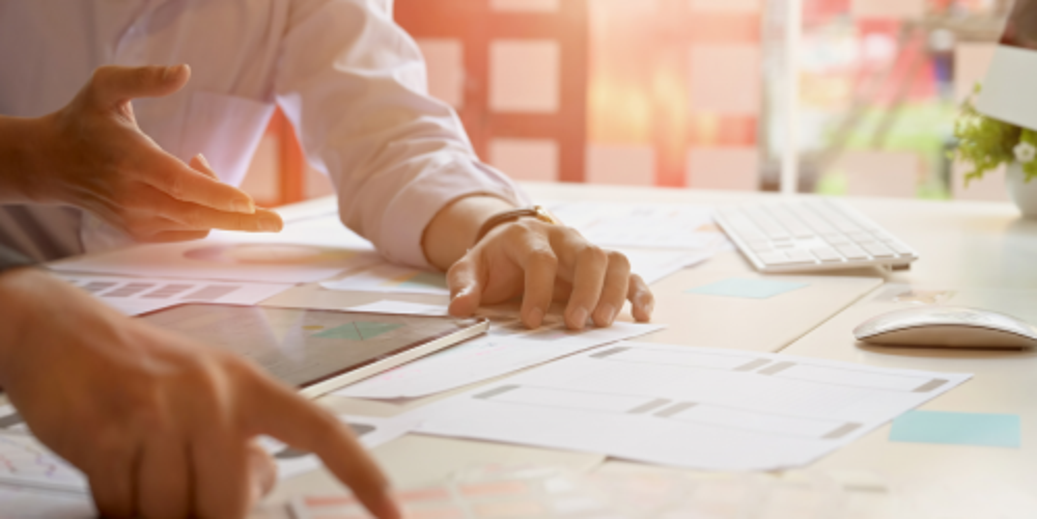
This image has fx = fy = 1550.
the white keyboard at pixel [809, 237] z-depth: 133 cm
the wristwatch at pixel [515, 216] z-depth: 116 cm
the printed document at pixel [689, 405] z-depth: 81 cm
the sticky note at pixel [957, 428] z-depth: 78 cm
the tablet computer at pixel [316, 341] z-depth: 92 cm
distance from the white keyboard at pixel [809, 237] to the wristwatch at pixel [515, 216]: 30 cm
